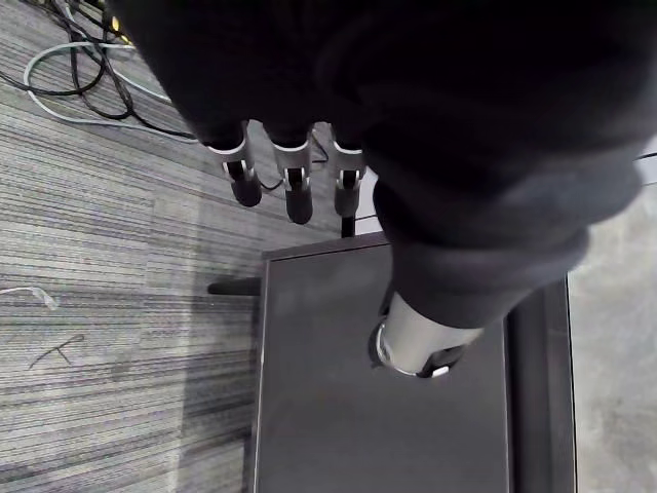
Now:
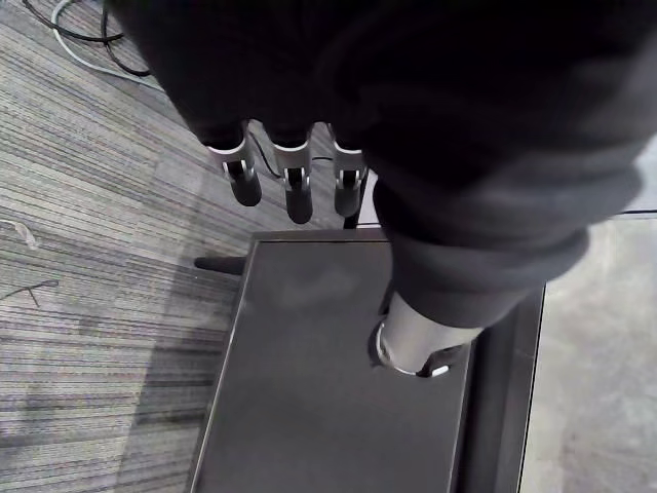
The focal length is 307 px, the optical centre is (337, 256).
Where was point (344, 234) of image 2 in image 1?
[350, 242]
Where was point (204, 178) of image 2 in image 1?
[201, 206]
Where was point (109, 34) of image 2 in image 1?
[82, 84]
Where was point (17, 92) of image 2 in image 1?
[7, 161]
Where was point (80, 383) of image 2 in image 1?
[124, 428]
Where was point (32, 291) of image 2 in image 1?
[61, 350]
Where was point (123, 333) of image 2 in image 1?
[154, 372]
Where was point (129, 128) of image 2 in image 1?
[120, 173]
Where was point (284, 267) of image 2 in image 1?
[299, 282]
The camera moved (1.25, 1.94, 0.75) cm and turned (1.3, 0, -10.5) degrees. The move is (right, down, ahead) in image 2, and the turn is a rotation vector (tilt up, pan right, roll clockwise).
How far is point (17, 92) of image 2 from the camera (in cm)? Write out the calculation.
Same point in image 1: (7, 161)
Lens distortion: too large to triangulate
Estimated depth ≈ 38.0 cm
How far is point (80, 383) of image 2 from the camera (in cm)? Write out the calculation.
Same point in image 1: (124, 428)
Lens distortion: small
With the camera's turn undone = (124, 428) rotated by (-1.3, 0, 10.5) degrees = (93, 395)
Parallax in x = 93 - 80 = 13 px
Pixels from centre = 93 - 337 = -244 px
Depth = (focal length * move right - pixels from centre * move ahead) / parallax = (307 * 1.25 - (-244) * 0.75) / 13 = (383.75 - (-183)) / 13 = 566.75 / 13 = 43.6 cm
